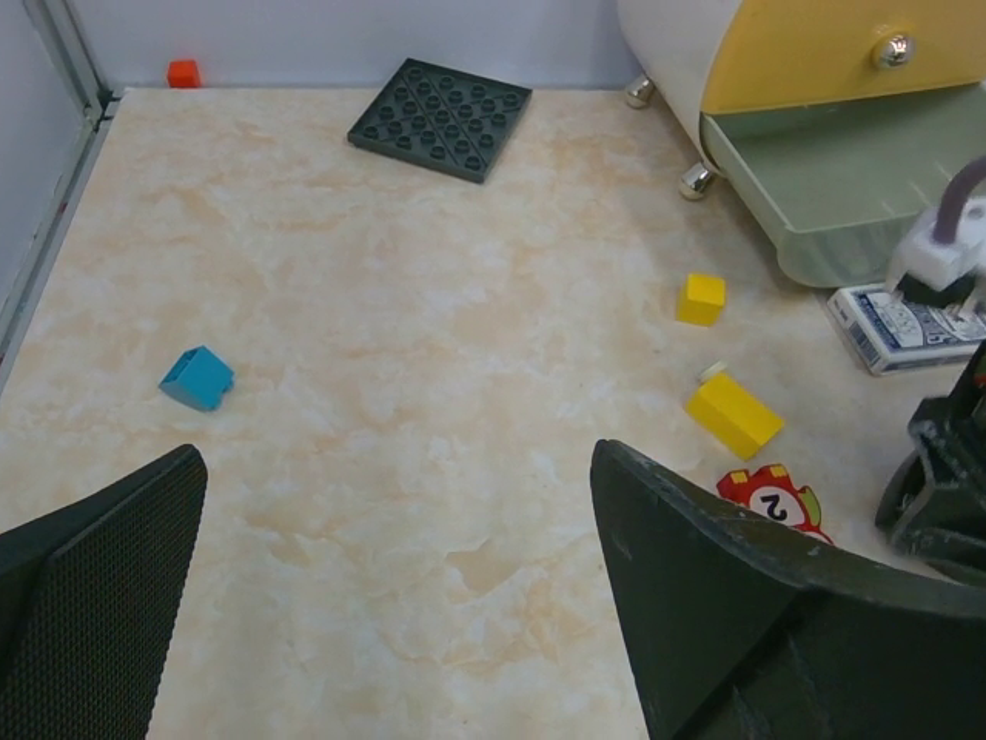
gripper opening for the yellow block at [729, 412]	3 centimeters
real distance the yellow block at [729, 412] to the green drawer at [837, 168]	27 centimeters
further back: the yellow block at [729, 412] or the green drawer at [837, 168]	the green drawer
